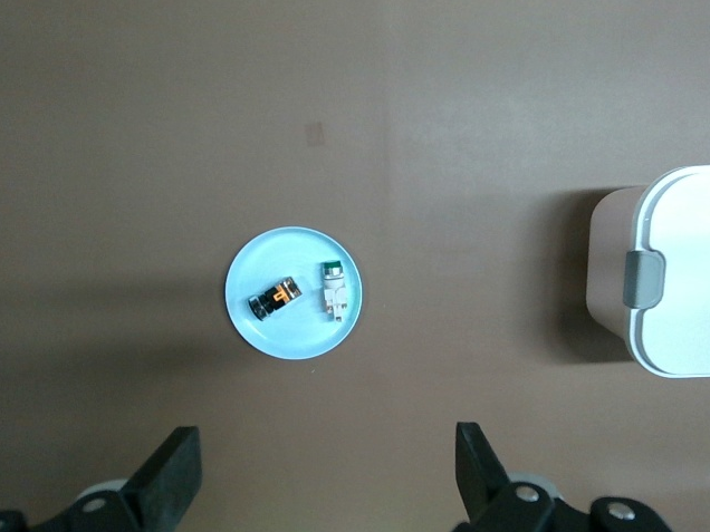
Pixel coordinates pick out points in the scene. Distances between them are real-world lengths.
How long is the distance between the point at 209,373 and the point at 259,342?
8.8 centimetres

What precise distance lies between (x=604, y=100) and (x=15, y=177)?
788 millimetres

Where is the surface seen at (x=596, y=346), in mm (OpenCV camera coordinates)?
(357, 119, 631)

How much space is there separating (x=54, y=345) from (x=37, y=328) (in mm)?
31

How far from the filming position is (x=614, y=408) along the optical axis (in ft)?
2.122

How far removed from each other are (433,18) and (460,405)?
53.5 centimetres

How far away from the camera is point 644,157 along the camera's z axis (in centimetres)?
59.2

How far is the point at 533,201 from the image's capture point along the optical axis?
59.5 centimetres

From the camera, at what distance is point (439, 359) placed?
0.624 meters

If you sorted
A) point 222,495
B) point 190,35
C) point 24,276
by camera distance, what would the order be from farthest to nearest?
1. point 222,495
2. point 24,276
3. point 190,35

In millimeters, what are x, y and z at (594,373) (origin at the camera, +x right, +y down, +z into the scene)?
(358, 160, 637)

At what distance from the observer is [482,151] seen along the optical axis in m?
0.582

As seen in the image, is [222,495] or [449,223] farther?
[222,495]

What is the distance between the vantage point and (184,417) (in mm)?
623

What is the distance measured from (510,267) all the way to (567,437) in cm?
28.5

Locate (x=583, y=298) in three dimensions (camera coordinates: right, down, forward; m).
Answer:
(0.330, 0.047, 0.619)

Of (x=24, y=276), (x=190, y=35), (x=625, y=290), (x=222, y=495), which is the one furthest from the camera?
(x=222, y=495)

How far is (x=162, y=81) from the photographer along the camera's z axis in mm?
555

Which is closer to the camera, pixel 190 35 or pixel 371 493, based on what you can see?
pixel 190 35

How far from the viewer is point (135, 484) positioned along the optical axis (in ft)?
0.377

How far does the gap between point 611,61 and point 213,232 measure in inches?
22.79

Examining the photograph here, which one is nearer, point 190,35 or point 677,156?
point 190,35

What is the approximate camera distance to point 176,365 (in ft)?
2.005
